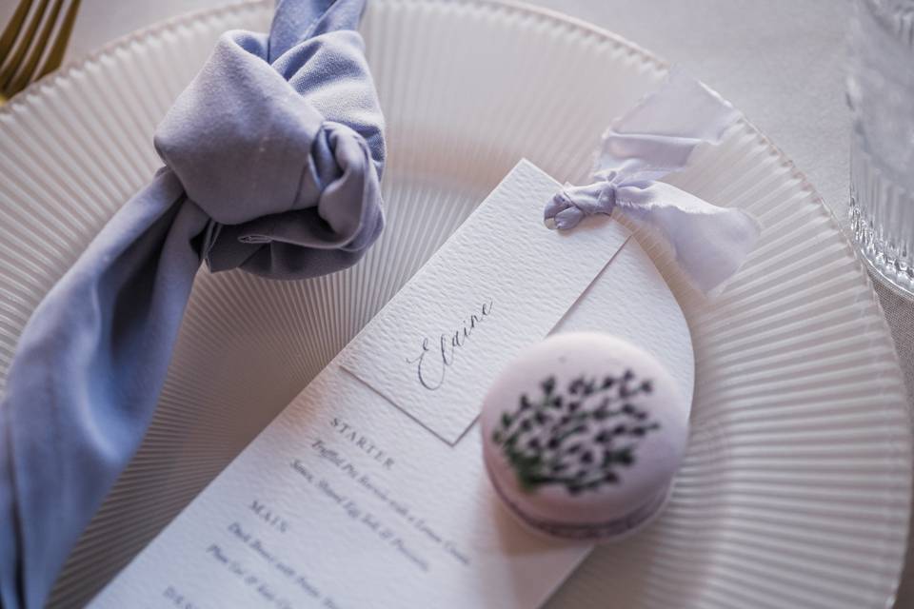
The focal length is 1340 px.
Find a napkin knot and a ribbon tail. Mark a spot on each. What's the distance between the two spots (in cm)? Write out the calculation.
Napkin knot: at (272, 161), depth ≈ 31.5 cm
Ribbon tail: at (694, 231), depth ≈ 34.2 cm
Gap in the image plane ≈ 10.5 cm
Depth gap = 34.2 - 31.5 = 2.7 cm
Distance = sqrt(gap in the image plane^2 + depth gap^2) = sqrt(10.5^2 + 2.7^2) = 10.8 cm
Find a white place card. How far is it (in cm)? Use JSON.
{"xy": [481, 304], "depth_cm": 34.1}
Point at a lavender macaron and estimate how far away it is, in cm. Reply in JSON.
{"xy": [584, 436], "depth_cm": 29.4}
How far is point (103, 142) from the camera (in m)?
0.36
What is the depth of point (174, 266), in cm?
32.5
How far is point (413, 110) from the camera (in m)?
0.37
